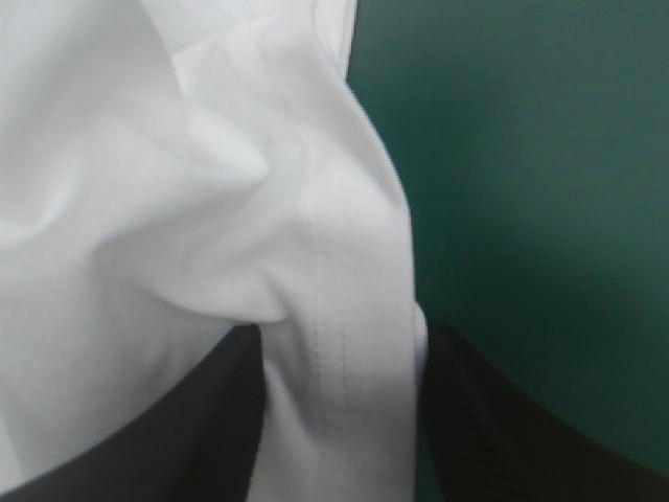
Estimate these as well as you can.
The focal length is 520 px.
How much should the claw move across and up or down to aim at the stitched sleeve hem at pixel (335, 314) (mm)? Roughly is fine. Answer: Left: 1 millimeter and up: 13 millimeters.
Let me know the depth of the stitched sleeve hem at pixel (335, 314). (in mm) Roughly is fine. Answer: 117 millimeters.
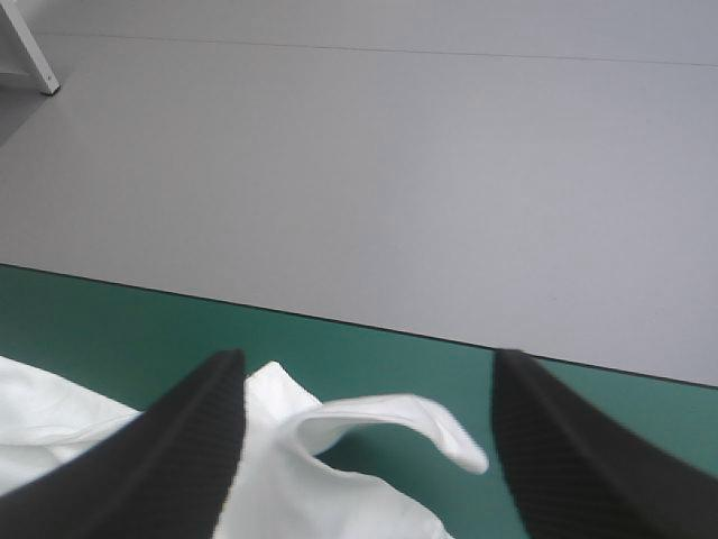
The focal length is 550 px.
How much should the claw move across and up or down to aim at the T-shirt at pixel (314, 483) (mm)? Roughly is fine. Answer: Left: 25 millimeters and down: 156 millimeters.
Let me know the depth of the T-shirt at pixel (314, 483). (in mm) Roughly is fine. Answer: 304 millimeters.
